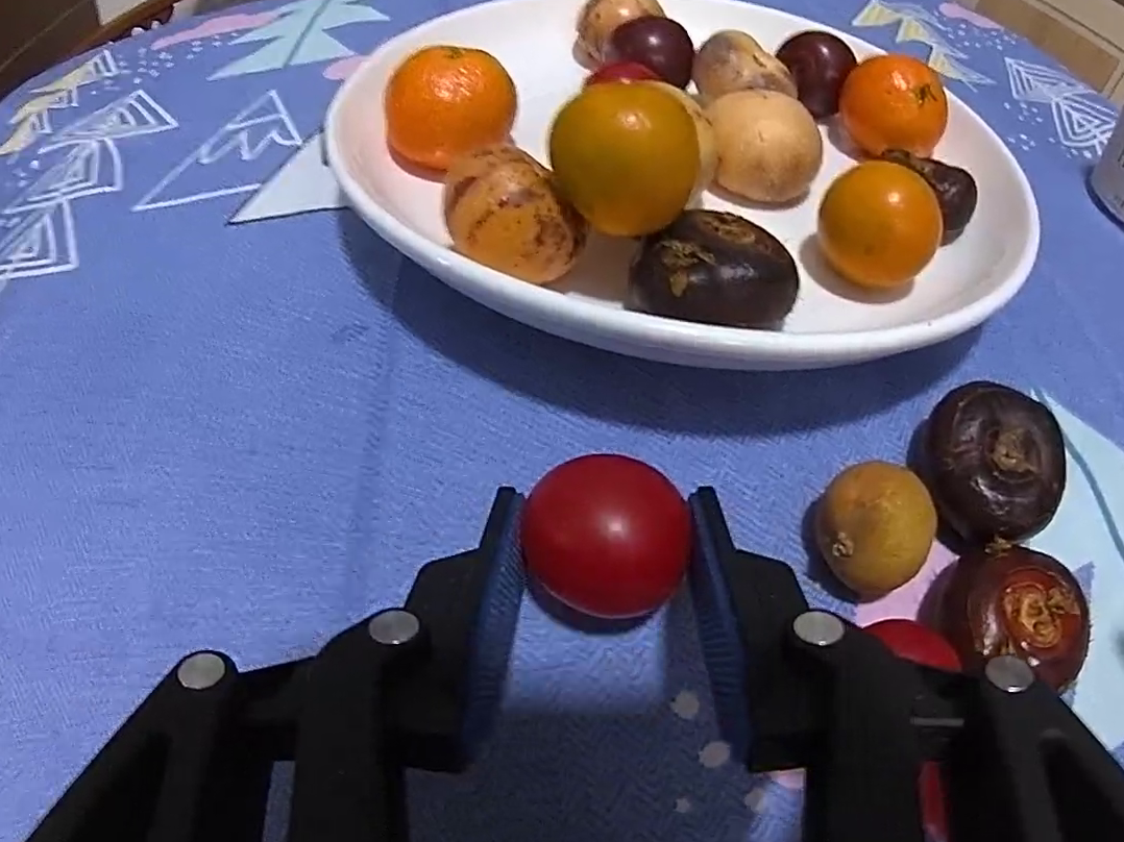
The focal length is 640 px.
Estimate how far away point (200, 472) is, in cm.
14.0
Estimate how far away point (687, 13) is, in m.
0.296
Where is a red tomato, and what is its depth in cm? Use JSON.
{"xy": [604, 534], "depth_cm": 10.4}
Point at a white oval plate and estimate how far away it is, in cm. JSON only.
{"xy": [977, 299], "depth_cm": 14.5}
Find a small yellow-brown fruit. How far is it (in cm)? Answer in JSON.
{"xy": [875, 525], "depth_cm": 11.9}
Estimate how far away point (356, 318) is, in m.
0.178
